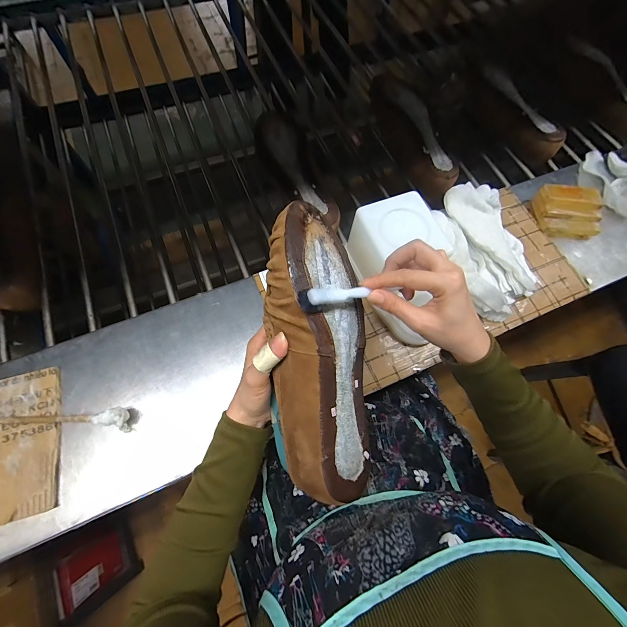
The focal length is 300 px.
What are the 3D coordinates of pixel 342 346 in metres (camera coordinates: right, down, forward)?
(0.028, 0.032, 0.287)

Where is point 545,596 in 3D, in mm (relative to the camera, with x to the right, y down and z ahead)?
(131, 160, 169)

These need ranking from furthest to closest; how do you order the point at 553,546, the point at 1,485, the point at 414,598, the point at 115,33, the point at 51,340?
1. the point at 115,33
2. the point at 51,340
3. the point at 1,485
4. the point at 553,546
5. the point at 414,598

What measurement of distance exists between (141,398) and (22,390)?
152 millimetres

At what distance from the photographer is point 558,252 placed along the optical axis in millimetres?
518

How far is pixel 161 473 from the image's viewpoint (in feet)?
1.237

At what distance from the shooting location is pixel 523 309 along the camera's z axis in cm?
47.4

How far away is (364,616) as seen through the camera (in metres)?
0.174

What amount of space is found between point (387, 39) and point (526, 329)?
3.835 feet

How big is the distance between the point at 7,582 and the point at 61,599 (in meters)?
0.214

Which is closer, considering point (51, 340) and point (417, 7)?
point (51, 340)

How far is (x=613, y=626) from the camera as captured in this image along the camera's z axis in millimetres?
153

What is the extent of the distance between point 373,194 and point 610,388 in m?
0.717

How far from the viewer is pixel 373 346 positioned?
1.449ft

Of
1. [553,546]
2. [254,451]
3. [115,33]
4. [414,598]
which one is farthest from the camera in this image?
[115,33]

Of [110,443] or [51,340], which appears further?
[51,340]

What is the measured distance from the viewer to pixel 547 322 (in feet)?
4.134

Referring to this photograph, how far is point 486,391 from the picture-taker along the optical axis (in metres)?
0.305

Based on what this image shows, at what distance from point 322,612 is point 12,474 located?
1.351 feet

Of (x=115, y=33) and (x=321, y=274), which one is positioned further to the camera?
(x=115, y=33)

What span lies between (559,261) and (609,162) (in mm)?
286

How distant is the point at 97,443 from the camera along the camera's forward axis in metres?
0.388

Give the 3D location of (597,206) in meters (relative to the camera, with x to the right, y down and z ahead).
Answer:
(0.492, -0.185, 0.518)
